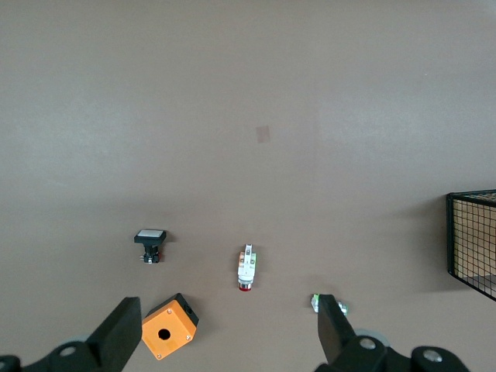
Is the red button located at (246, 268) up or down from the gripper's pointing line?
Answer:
down
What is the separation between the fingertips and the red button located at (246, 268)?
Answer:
38.6 cm
